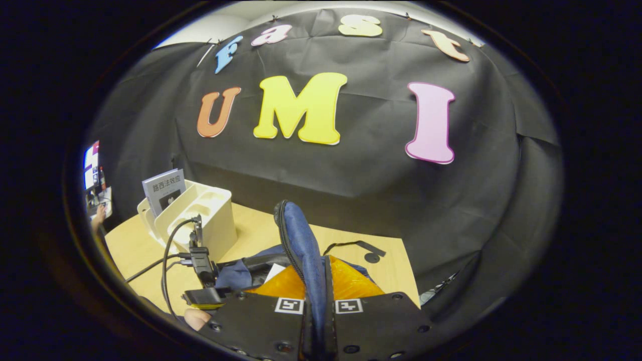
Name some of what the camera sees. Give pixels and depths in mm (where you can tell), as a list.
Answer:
- black strap (376, 250): 524 mm
- cream bookshelf (205, 220): 331 mm
- wooden table (386, 271): 432 mm
- grey book (163, 189)

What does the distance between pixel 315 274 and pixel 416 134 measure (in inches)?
19.74

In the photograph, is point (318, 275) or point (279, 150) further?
point (279, 150)

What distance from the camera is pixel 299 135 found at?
54.4cm

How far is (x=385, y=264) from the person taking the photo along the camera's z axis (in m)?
0.458

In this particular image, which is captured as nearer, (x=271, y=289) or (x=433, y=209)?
(x=271, y=289)

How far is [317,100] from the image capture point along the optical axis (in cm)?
48.1

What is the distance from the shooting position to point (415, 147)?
16.35 inches

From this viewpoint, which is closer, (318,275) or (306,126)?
(318,275)

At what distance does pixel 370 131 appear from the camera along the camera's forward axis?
18.05 inches

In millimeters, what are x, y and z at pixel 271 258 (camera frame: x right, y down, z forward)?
(-121, 185, 389)

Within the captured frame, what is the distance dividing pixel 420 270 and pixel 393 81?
0.848 metres

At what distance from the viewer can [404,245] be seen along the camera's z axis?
1.859 ft

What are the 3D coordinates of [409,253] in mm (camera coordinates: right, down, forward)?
(375, 273, 567)

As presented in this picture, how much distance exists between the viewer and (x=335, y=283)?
89 millimetres

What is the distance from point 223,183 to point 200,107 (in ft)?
1.678

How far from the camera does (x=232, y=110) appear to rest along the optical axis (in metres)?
0.564

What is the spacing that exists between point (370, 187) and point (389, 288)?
0.364 meters
